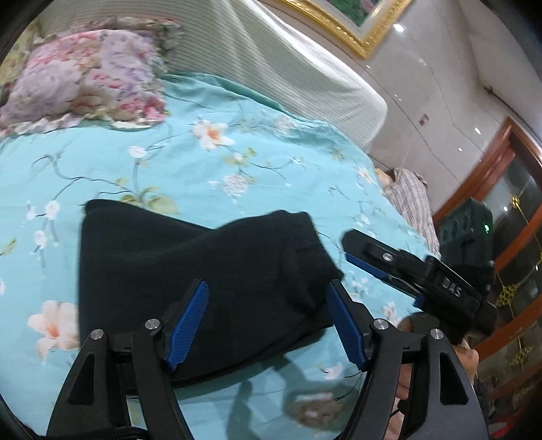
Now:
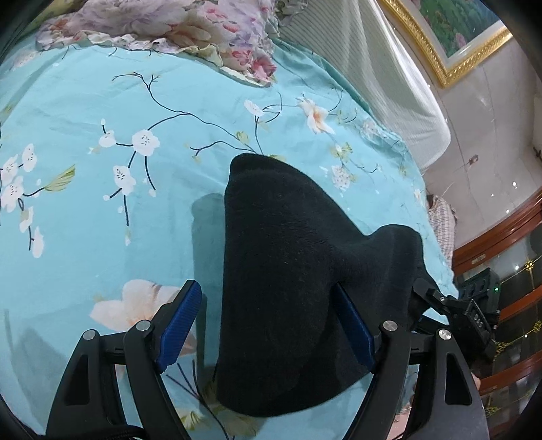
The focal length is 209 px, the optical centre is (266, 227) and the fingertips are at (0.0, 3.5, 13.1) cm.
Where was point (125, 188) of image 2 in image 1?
[41, 245]
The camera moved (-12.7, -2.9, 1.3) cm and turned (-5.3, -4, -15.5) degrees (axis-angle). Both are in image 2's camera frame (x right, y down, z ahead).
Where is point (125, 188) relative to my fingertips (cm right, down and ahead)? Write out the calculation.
In image 1: (41, 245)
Lens distortion: too large to triangulate
Depth ≈ 12.2 cm
Right of the camera ≈ -10.0 cm
Down from the camera ≈ -2.8 cm
From the fingertips = (right, down, depth) − fingertips = (-10.0, -2.8, 12.2) − (0.0, 3.5, 13.1) = (-10.0, -6.3, -0.9) cm
If I closed now, would that point be between the fingertips? no
